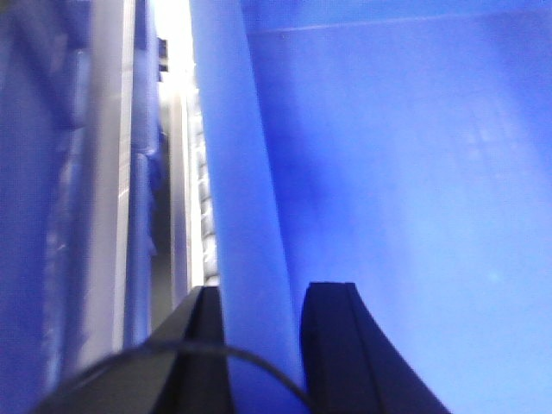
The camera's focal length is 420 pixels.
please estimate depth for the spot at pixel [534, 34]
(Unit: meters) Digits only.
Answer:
0.320
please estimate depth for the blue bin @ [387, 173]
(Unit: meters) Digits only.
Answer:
0.278
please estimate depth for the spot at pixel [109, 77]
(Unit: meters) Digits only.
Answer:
0.388
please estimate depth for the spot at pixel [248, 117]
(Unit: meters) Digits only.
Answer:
0.128
